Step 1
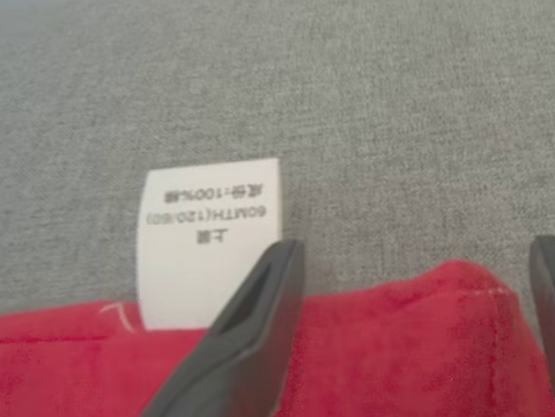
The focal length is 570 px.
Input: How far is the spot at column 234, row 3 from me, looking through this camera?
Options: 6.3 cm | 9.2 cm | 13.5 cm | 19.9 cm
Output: 19.9 cm
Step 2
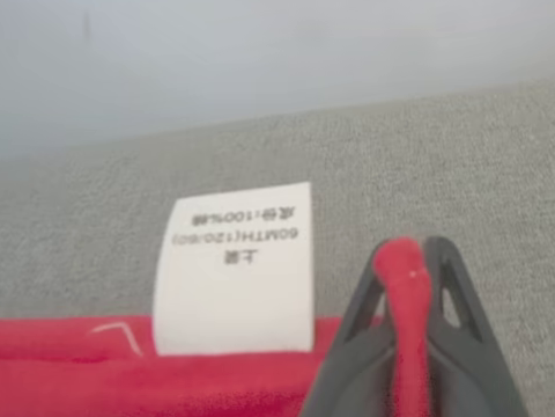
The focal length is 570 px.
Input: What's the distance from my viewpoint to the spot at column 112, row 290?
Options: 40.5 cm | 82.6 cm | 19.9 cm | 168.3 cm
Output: 19.9 cm
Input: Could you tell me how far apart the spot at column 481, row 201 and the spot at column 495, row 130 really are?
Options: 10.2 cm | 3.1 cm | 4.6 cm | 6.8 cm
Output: 4.6 cm
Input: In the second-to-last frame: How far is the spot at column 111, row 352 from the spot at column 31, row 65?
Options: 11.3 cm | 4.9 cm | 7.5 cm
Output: 11.3 cm
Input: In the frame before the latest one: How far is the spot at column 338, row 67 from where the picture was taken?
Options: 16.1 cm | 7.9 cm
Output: 16.1 cm
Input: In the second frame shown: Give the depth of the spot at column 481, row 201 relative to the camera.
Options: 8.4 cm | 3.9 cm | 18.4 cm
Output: 18.4 cm
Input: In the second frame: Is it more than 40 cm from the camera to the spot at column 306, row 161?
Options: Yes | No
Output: No
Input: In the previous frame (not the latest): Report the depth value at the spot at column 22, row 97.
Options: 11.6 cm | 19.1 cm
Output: 19.1 cm
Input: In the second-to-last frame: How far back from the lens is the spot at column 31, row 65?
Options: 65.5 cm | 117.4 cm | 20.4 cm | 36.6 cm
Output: 20.4 cm
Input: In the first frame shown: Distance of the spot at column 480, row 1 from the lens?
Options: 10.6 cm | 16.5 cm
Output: 16.5 cm
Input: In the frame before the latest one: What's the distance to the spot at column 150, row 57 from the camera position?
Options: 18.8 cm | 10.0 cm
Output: 18.8 cm
